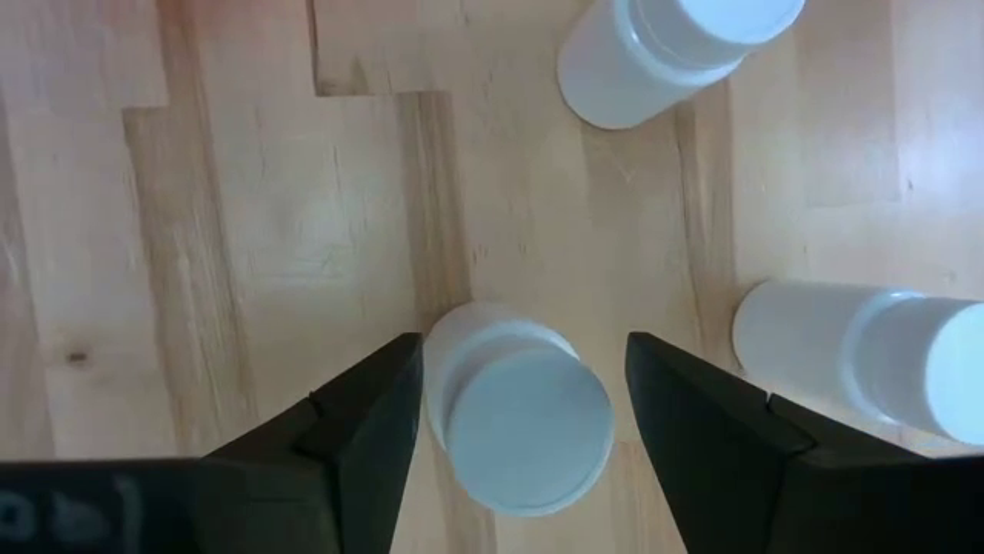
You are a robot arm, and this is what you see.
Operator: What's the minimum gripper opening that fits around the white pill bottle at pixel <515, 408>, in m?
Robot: 0.033
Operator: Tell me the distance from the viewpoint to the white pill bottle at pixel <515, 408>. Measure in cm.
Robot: 9.6
